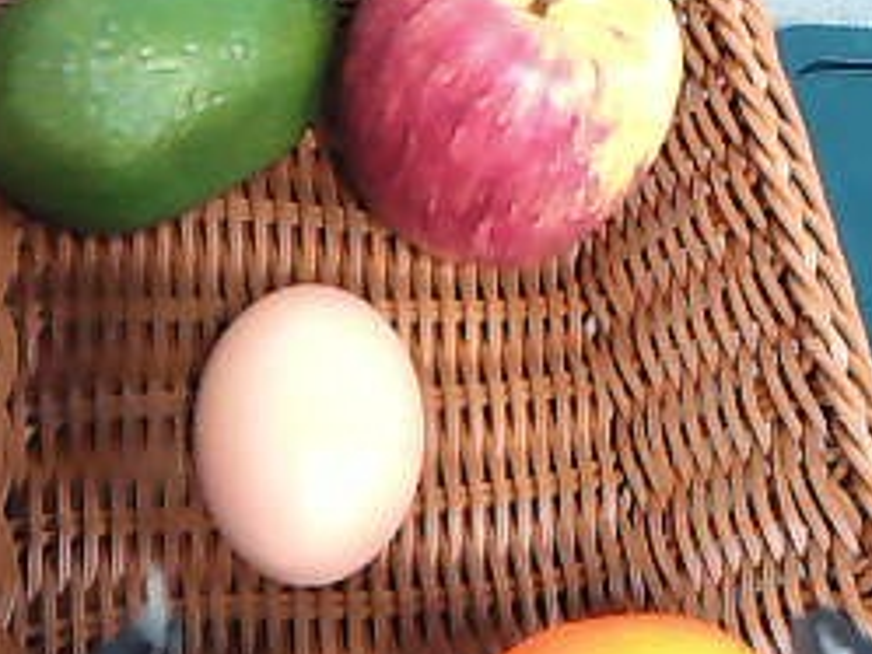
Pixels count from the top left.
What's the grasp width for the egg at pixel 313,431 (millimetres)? 44 millimetres
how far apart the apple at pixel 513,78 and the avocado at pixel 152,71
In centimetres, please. I'd say 7 centimetres.
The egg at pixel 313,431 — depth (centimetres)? Around 29 centimetres.
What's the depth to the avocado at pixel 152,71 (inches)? Approximately 12 inches.
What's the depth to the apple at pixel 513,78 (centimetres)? Around 31 centimetres.
